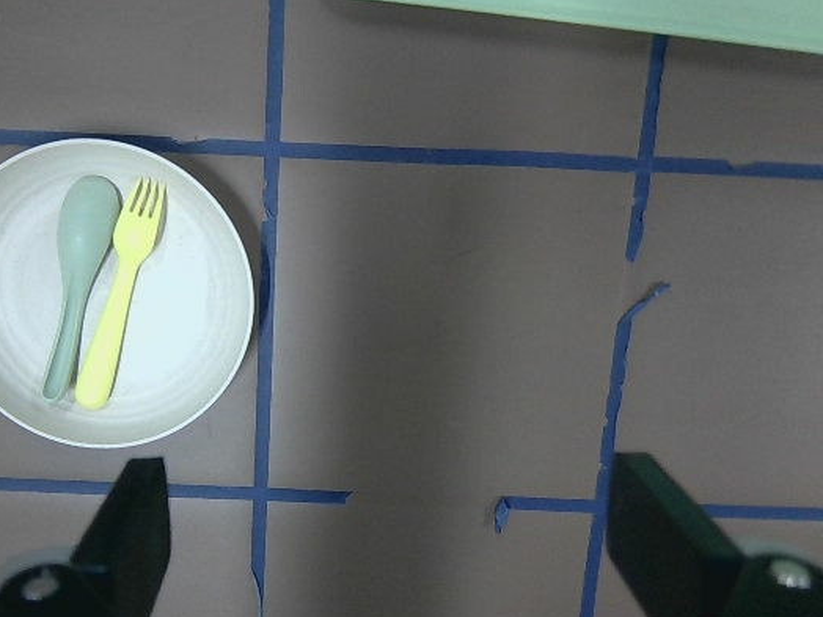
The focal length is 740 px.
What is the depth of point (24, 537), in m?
0.522
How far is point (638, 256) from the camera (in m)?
0.481
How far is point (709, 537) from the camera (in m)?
0.111
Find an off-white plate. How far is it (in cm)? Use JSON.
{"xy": [0, 283], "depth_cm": 47.9}
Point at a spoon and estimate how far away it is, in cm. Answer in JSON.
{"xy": [91, 204], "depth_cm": 46.1}
